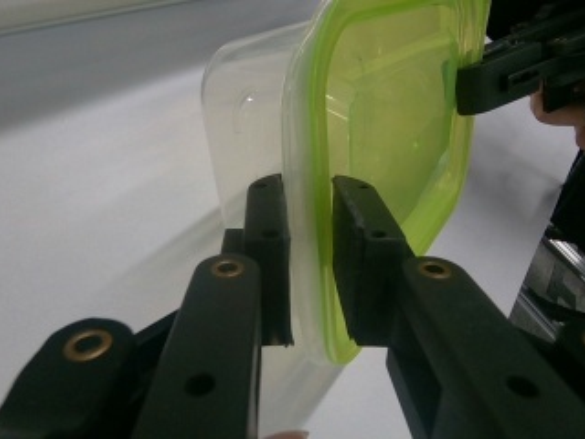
[request] the depth at the spot at <454, 308>?
[reply] 6.8 cm
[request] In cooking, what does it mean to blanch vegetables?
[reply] Boil briefly, then cool in ice water
[request] Is the container at <388, 119> nearer the camera than the spot at <403, 381>, or is it the reverse?
[reply] The spot at <403, 381>
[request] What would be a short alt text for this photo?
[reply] Grippers holding a green-lidded plastic container
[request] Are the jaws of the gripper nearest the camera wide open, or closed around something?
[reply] closed around something
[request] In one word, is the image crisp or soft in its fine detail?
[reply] Soft
[request] Tell me if the spot at <192, 24> is beyond 50 cm from the camera.
[reply] No
[request] Could you tell me how far apart the spot at <448, 158> and the container at <388, 119> really are?
[reply] 4.8 cm
